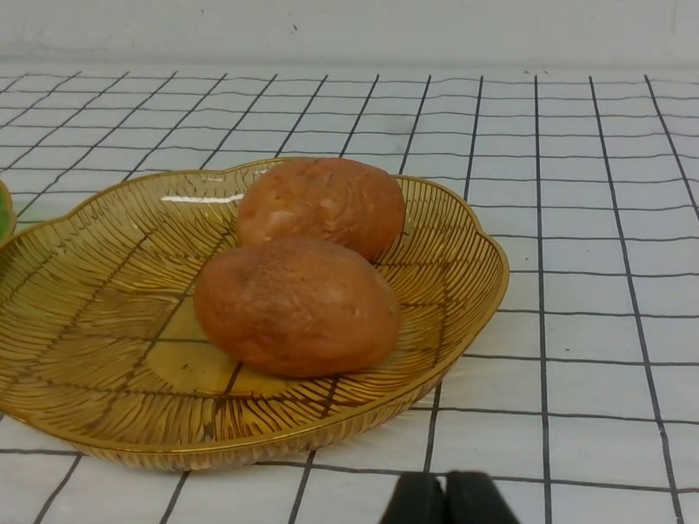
Find the true width of the potato at (295, 302). In centimeters, please. Round it. Number only. 6
Need to know how long the potato at (295, 302) is before moving on. In centimeters, please. Round it. Number only. 9
Depth check: which is nearer the camera, the potato at (295, 302) or the amber plate at (86, 354)? potato
